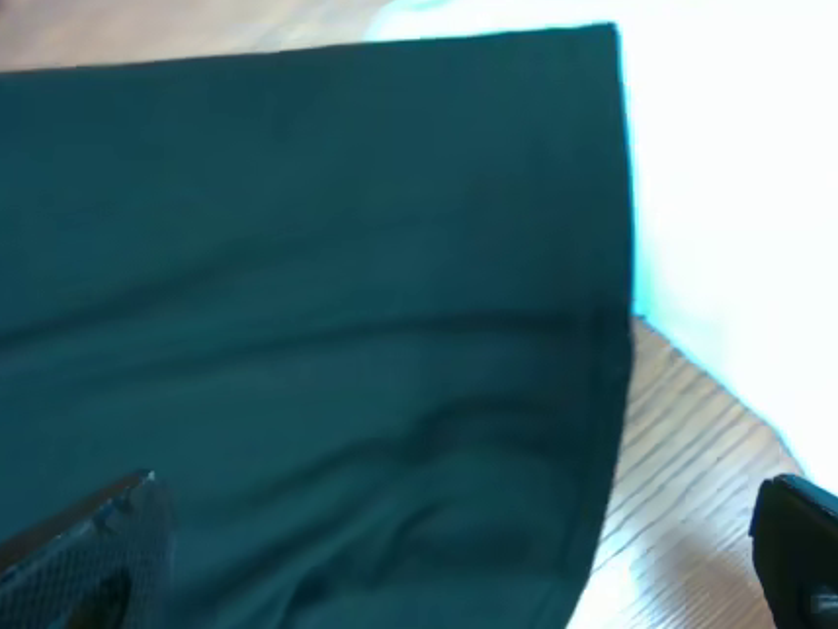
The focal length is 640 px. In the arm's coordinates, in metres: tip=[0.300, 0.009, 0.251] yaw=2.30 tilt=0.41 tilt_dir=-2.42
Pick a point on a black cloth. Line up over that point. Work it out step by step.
Black cloth: at (243, 274)
Spot straight below the gripper: (462, 329)
Error right in the picture ≈ -0.125 m
Error up in the picture ≈ 0.030 m
Picture right, in the arm's axes = (cos(yaw), sin(yaw)) = (cos(2.30), sin(2.30)) = (-0.666, 0.746)
Picture up, in the arm's axes = (-sin(yaw), cos(yaw)) = (-0.746, -0.666)
Move = error right · picture right + error up · picture up = -0.125 · (-0.666, 0.746) + 0.030 · (-0.746, -0.666) = (0.061, -0.113) m
New position = tip + move = (0.300, 0.009) + (0.061, -0.113) = (0.361, -0.104) m
Distance to move = √(0.061² + (-0.113)²) = 0.128 m
Lined up already (within 0.02 m)? 0.128 ≥ 0.02, so no
